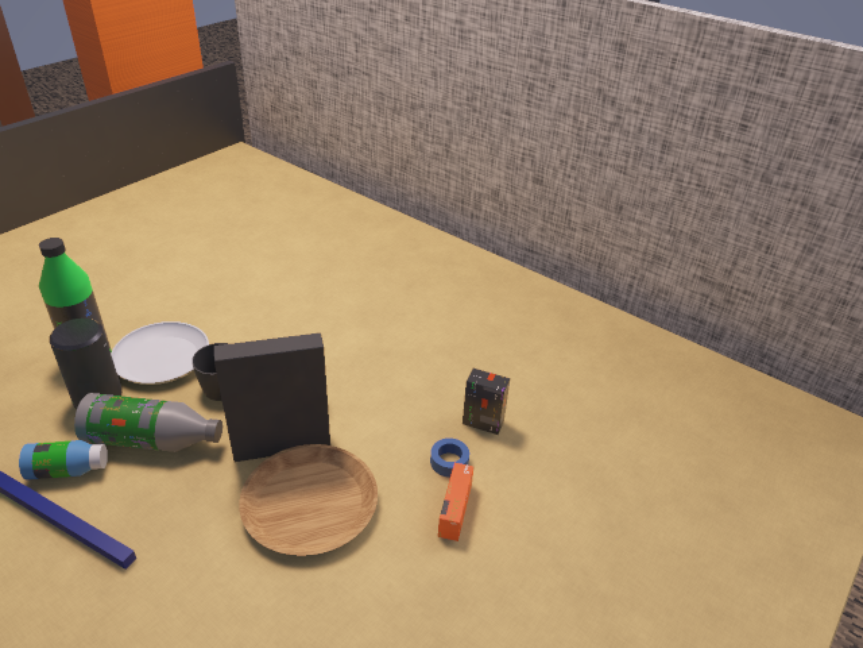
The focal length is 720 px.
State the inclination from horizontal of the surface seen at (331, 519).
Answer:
0 degrees
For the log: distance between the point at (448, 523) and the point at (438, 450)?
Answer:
13 centimeters
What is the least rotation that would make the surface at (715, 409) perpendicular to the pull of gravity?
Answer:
0 degrees
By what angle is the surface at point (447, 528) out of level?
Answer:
89 degrees
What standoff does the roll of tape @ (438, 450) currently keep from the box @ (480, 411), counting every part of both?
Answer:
5 centimeters
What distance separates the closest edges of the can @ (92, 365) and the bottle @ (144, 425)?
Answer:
1 centimeter
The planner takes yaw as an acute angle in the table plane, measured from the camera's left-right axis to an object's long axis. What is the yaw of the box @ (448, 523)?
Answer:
77 degrees
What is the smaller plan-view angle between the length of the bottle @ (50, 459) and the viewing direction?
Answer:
81 degrees
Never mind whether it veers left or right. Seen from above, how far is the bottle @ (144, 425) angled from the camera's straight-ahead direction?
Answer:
86 degrees
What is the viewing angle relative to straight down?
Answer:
52 degrees
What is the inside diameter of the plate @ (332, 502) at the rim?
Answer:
16 centimeters
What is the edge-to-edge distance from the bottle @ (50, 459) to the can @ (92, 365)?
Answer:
8 centimeters
